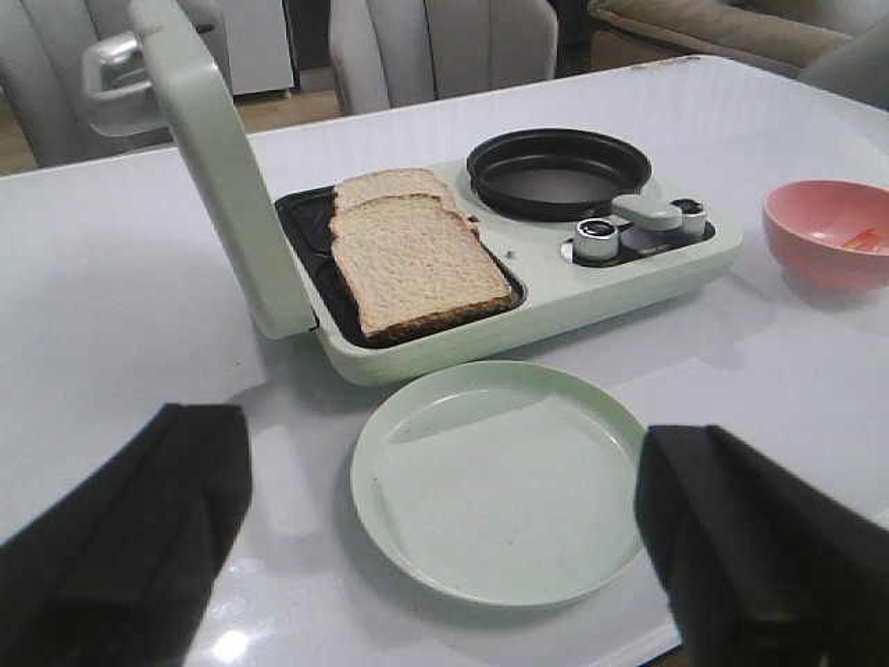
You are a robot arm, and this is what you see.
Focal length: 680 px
Input: Measure the width of the bread at (421, 277) from the image. I need it in cm. Leave out the unit.
Output: 10.3
Input: What distance is the bread at (421, 277) from the camera at? I need it in cm. Leave out the unit.
Output: 47.4
Input: Give me the depth of the green plate. I need it in cm. Leave out the unit.
Output: 42.6
